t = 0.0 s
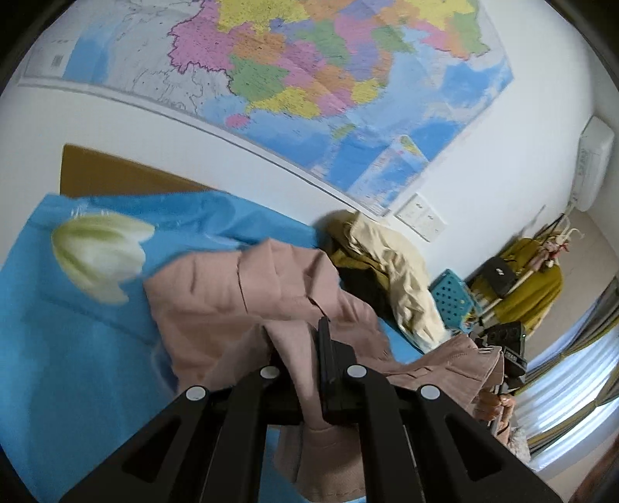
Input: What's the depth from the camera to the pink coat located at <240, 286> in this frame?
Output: 0.319 meters.
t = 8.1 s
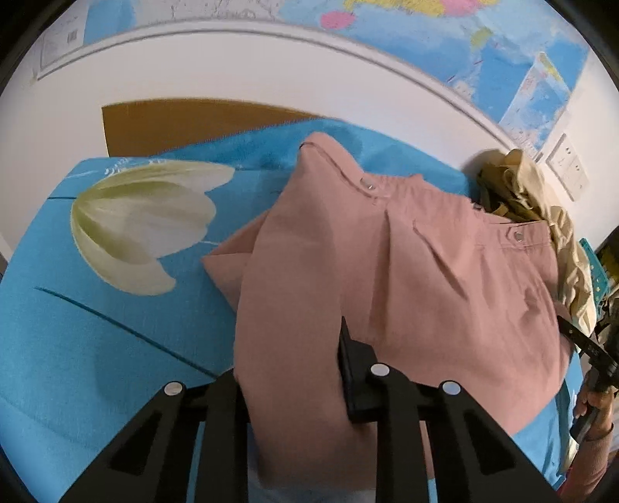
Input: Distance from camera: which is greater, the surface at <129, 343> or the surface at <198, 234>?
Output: The surface at <198, 234>.
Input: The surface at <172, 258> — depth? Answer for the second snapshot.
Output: 0.146 meters.
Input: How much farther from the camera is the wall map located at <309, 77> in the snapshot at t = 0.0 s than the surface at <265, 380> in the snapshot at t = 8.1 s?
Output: 0.245 meters.
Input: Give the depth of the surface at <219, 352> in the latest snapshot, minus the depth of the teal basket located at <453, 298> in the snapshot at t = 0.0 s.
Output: -0.794 meters.
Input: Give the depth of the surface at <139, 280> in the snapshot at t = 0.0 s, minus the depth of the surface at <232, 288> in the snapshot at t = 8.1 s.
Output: 0.097 meters.
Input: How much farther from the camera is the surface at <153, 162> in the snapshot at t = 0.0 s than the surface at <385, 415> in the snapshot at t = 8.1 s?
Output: 0.283 meters.
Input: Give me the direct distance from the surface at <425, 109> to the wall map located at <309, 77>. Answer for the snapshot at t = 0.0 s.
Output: 0.256 meters.
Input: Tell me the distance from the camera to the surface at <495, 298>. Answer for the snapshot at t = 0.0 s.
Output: 0.958 meters.
